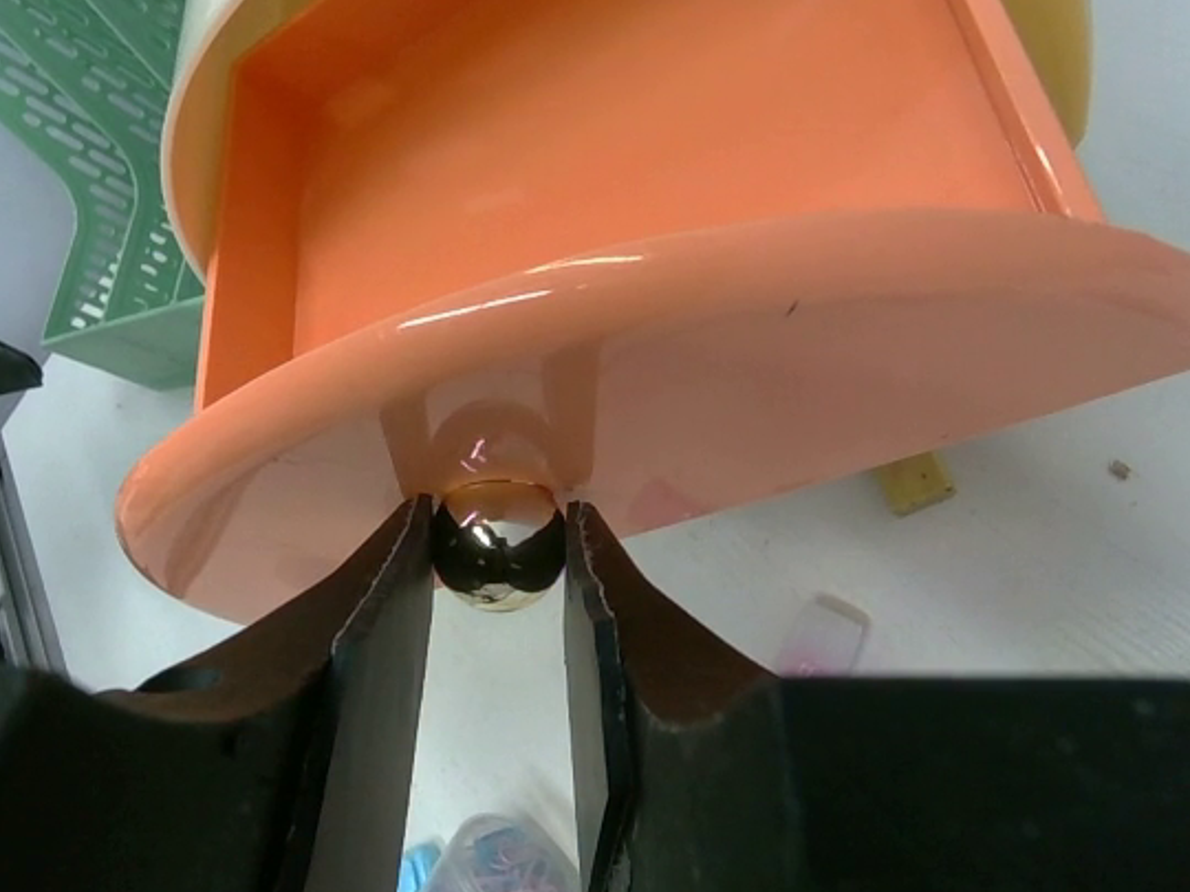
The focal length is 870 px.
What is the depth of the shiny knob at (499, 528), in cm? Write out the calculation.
Actual size: about 2.2 cm
Endpoints: (499, 481), (499, 611)
Size in the image = 611 - 481 = 130 px
Depth = focal length * actual size / size in the image = 870 * 2.2 / 130 = 14.7 cm
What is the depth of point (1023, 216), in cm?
9.5
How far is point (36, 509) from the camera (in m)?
0.70
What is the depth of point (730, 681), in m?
0.07
